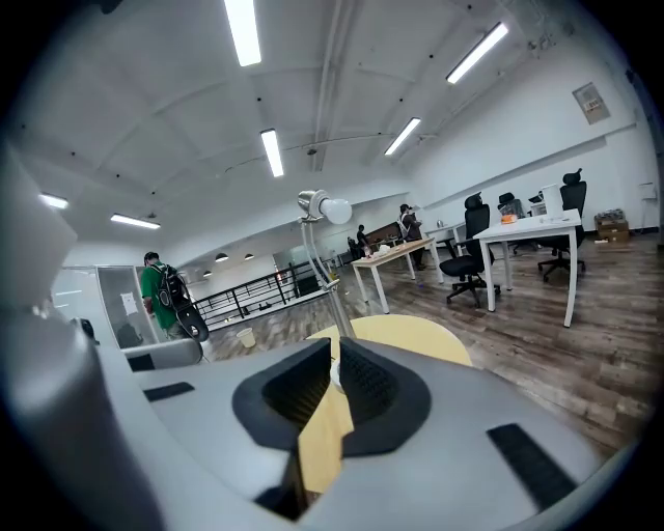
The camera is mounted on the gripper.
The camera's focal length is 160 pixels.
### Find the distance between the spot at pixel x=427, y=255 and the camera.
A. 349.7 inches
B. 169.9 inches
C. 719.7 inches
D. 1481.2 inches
B.

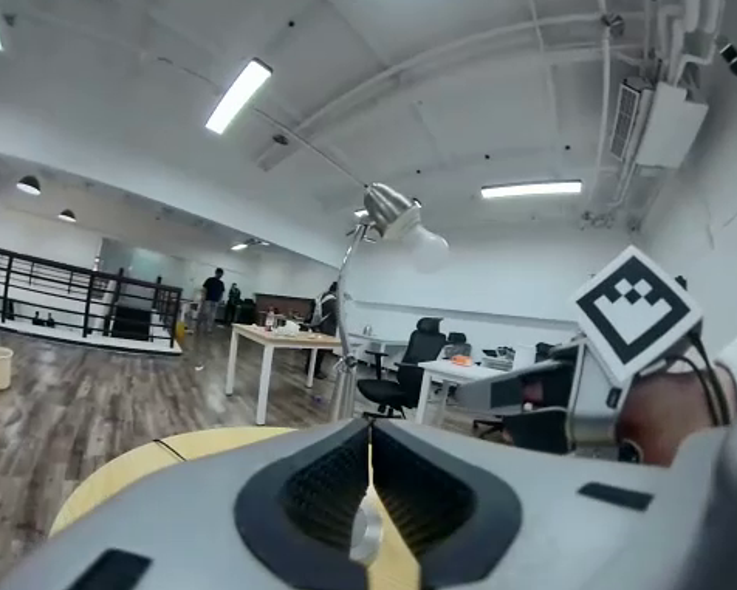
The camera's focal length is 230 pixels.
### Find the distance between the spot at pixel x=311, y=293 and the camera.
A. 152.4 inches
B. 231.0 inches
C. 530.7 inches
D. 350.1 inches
B.

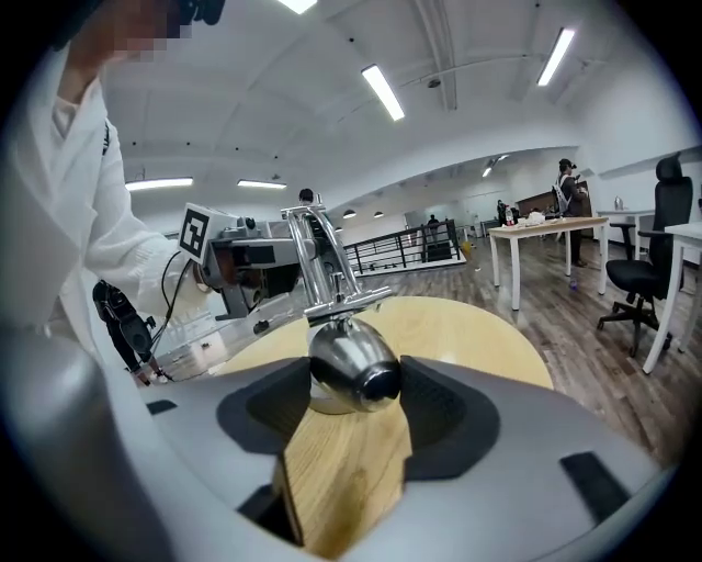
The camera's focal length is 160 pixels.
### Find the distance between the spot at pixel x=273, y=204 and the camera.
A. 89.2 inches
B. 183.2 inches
B.

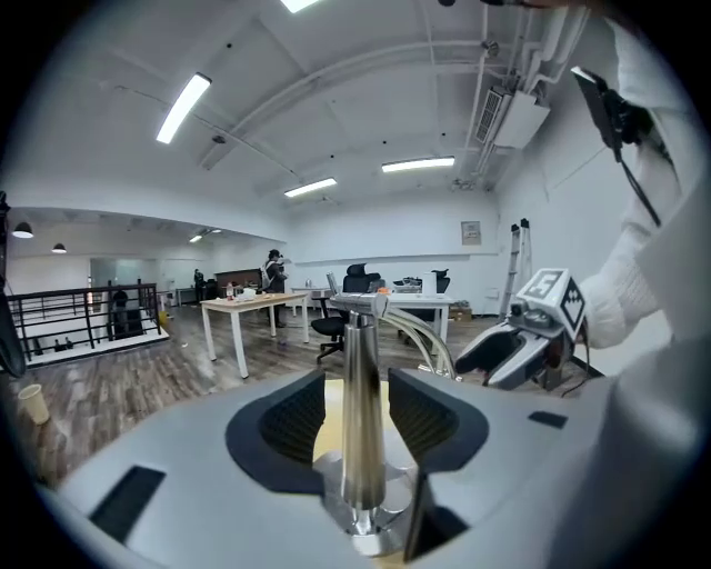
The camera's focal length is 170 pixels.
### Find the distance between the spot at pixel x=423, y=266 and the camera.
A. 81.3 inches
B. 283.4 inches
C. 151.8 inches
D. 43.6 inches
C.

